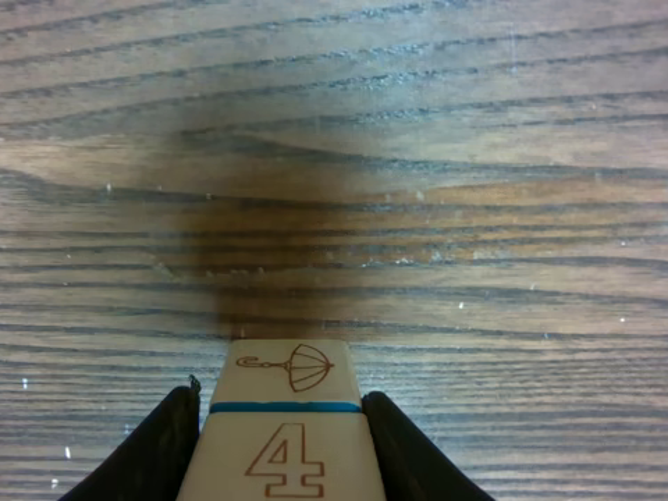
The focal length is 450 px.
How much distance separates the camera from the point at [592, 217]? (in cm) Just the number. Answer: 11.5
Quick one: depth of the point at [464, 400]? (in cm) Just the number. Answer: 12.3
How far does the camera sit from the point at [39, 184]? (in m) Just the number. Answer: 0.103
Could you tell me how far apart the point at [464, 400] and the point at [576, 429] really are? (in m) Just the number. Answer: 0.032
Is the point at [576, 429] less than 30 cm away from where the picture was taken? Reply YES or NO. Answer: YES.
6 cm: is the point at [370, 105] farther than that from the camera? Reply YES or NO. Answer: YES.
